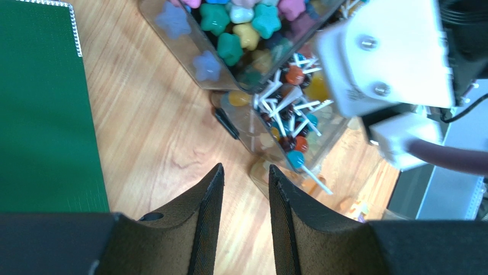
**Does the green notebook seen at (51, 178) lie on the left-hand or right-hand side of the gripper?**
Left.

